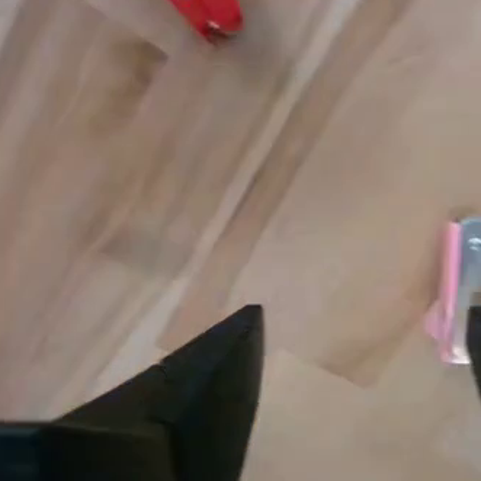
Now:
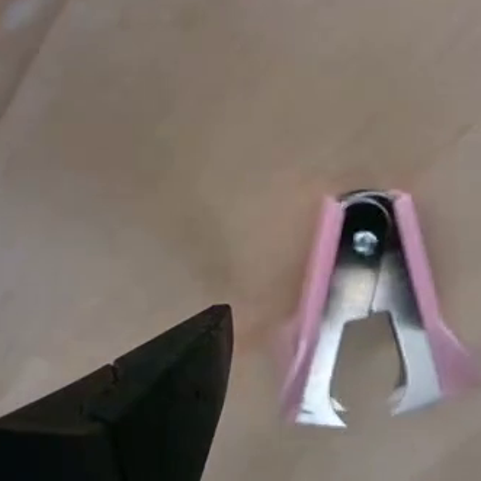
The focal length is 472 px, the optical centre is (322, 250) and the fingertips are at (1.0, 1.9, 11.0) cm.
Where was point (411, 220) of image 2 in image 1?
out of view
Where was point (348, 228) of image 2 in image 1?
[465, 238]
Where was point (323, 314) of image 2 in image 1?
[460, 288]
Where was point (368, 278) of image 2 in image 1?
[480, 265]
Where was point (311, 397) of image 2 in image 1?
[456, 345]
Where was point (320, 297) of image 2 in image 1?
[457, 277]
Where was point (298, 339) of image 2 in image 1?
[445, 307]
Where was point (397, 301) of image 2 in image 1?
out of view
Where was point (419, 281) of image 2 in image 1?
out of view
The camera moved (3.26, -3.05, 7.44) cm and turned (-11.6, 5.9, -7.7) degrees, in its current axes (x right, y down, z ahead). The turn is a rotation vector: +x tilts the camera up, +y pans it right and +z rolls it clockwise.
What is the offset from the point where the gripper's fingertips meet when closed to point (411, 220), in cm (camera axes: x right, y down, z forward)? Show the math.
Match in image 1: out of view, so can't triangulate
Estimated depth ≈ 10.2 cm
Right of the camera = (x − centre x) × depth ÷ focal length = (411 − 322) × 10.2 ÷ 472 = 1.9 cm
Down from the camera = (y − centre y) × depth ÷ focal length = (220 − 250) × 10.2 ÷ 472 = -0.6 cm
From the fingertips = (right, down, depth) − fingertips = (1.9, -0.6, 10.2) − (1.0, 1.9, 11.0) = (0.9, -2.5, -0.8) cm
Between the fingers? no
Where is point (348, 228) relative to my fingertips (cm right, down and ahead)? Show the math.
Match in image 1: (465, 238)
Lens distortion: small
With the camera's turn undone = (465, 238) rotated by (11.6, -5.9, 7.7) degrees = (423, 159)
Disparity in x = 423 − 348 = 75 px
Pixels from centre = 423 − 322 = 101 px
Depth = (focal length × move right − pixels from centre × move ahead) ÷ disparity = (472 × 3.26 − 101 × 7.44) ÷ 75 = (1538.72 − 751.44) ÷ 75 = 787.28 ÷ 75 = 10.5 cm
Right of the camera = (x − centre x) × depth ÷ focal length = (348 − 322) × 10.5 ÷ 472 = 0.6 cm
Down from the camera = (y − centre y) × depth ÷ focal length = (228 − 250) × 10.5 ÷ 472 = -0.5 cm
From the fingertips = (right, down, depth) − fingertips = (0.6, -0.5, 10.5) − (1.0, 1.9, 11.0) = (-0.4, -2.4, -0.5) cm
Between the fingers? no
